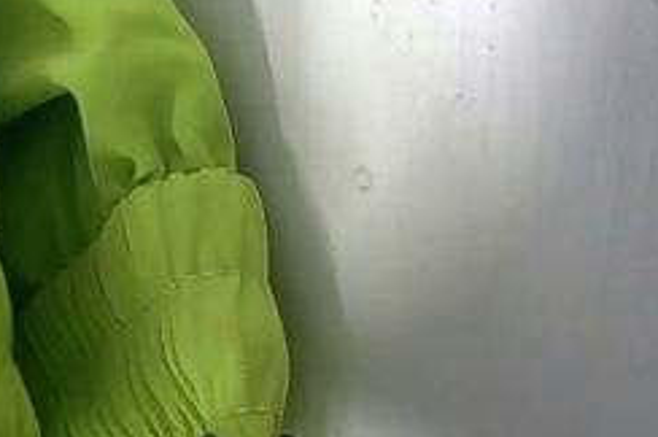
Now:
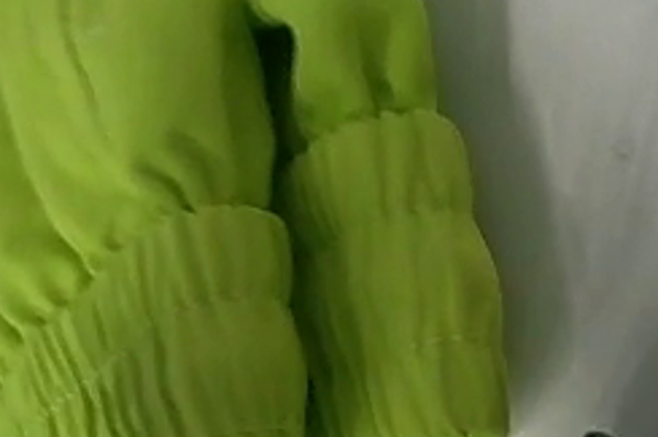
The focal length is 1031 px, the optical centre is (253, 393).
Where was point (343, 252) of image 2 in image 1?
[141, 320]
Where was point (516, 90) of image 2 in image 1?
[301, 141]
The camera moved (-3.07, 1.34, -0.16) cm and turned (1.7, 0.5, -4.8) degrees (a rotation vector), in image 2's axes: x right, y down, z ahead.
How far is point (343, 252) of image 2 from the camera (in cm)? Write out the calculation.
In image 1: (141, 320)
Lens distortion: small
Corrected for the turn = (141, 320) rotated by (-1.7, -0.5, 4.8) degrees = (137, 341)
Shift in x = 137 - 343 = -206 px
Pixels from centre = 137 - 253 = -116 px
Depth = (focal length * move right - pixels from centre * move ahead) / shift = (1031 * (-3.07) - (-116) * (-0.16)) / (-206) = (-3165.17 - 18.56) / (-206) = -3183.73 / (-206) = 15.5 cm
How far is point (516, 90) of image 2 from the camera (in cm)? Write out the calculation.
In image 1: (301, 141)
Lens distortion: small
Corrected for the turn = (301, 141) rotated by (-1.7, -0.5, 4.8) degrees = (311, 178)
Shift in x = 311 - 516 = -205 px
Pixels from centre = 311 - 253 = 58 px
Depth = (focal length * move right - pixels from centre * move ahead) / shift = (1031 * (-3.07) - 58 * (-0.16)) / (-205) = (-3165.17 - (-9.28)) / (-205) = -3155.89 / (-205) = 15.4 cm
